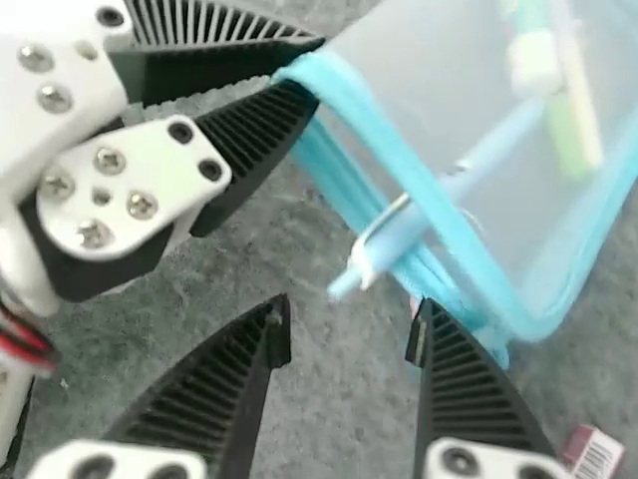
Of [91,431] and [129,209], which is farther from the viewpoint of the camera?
[91,431]

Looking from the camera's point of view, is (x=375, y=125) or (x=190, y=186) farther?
(x=375, y=125)

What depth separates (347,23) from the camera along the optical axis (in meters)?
0.239

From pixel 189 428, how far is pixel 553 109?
0.219 m

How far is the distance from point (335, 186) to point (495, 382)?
0.302 ft

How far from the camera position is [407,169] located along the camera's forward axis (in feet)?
0.450

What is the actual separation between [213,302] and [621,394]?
211 mm

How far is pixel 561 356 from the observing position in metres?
0.228

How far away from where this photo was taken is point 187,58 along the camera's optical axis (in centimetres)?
13.0

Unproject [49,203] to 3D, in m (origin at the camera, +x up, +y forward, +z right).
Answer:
(0.007, 0.083, -0.051)

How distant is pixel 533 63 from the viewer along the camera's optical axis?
22.4cm

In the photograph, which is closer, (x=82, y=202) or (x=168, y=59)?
(x=82, y=202)

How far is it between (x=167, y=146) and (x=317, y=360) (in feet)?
0.498

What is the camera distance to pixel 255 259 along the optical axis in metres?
0.226

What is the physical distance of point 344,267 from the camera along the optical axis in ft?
0.746

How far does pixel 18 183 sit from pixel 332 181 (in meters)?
0.102

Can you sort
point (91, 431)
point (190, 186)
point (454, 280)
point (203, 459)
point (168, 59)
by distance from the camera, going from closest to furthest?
point (203, 459) → point (190, 186) → point (168, 59) → point (454, 280) → point (91, 431)

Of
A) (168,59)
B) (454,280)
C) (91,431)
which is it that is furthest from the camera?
(91,431)

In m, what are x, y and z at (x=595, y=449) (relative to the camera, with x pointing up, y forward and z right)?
(-0.099, 0.212, 0.126)

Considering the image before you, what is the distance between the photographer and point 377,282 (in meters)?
0.228

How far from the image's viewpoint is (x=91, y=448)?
0.237 feet

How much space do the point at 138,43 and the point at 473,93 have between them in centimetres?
15.2

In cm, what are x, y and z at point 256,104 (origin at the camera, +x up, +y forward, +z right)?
(3.8, 12.5, -2.0)
